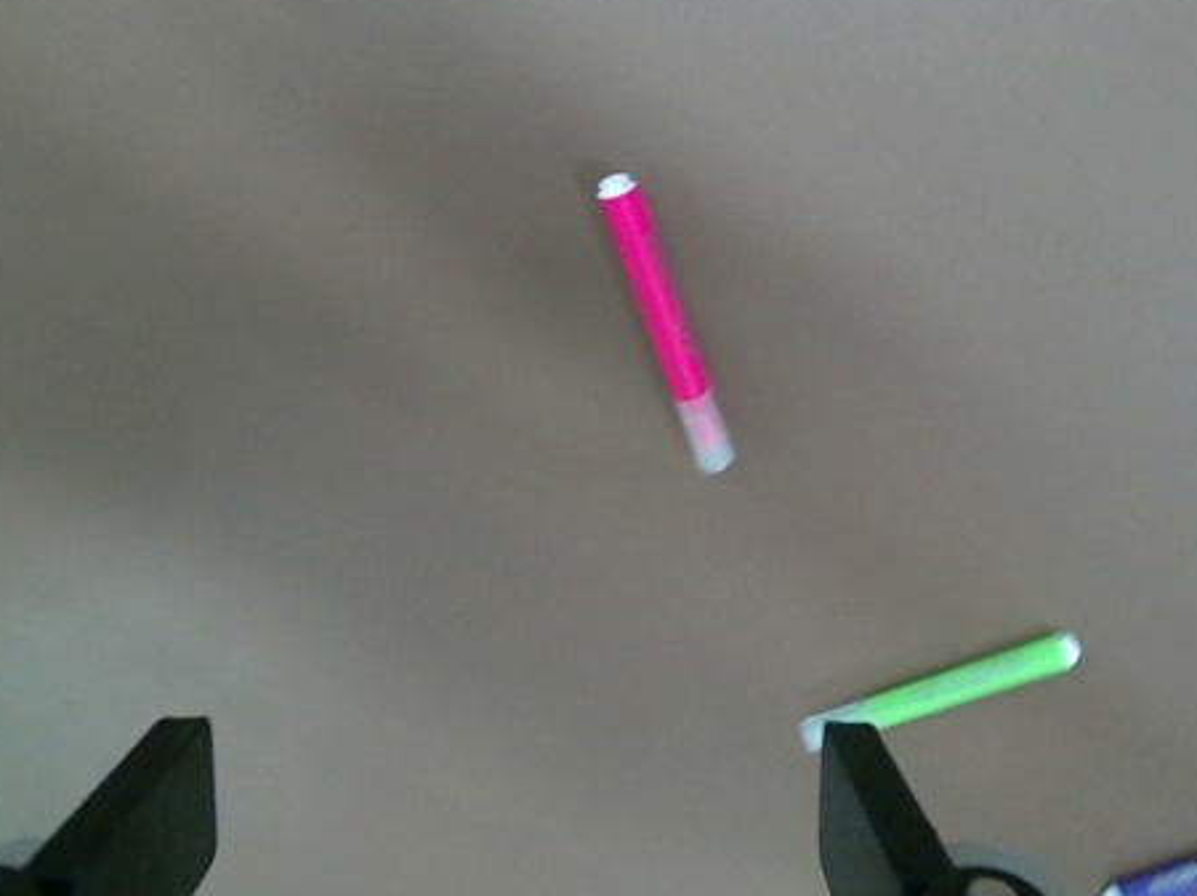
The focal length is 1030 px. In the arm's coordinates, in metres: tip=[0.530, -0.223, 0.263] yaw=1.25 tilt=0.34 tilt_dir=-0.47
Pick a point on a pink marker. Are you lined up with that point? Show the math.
Pink marker: at (621, 198)
Going straight down, the gripper lands at: (592, 229)
Gap right in the picture ≈ 0.011 m
Gap up in the picture ≈ 0.015 m
Picture right, in the arm's axes = (cos(yaw), sin(yaw)) = (cos(1.25), sin(1.25)) = (0.315, 0.949)
Picture up, in the arm's axes = (-sin(yaw), cos(yaw)) = (-0.949, 0.315)
Move = gap right × picture right + gap up × picture up = 0.011 × (0.315, 0.949) + 0.015 × (-0.949, 0.315) = (-0.011, 0.015) m
New position = tip + move = (0.530, -0.223) + (-0.011, 0.015) = (0.519, -0.208) m
Length of the move = √((-0.011)² + 0.015²) = 0.019 m
Lined up (within 0.02 m)? 0.019 < 0.02, so yes
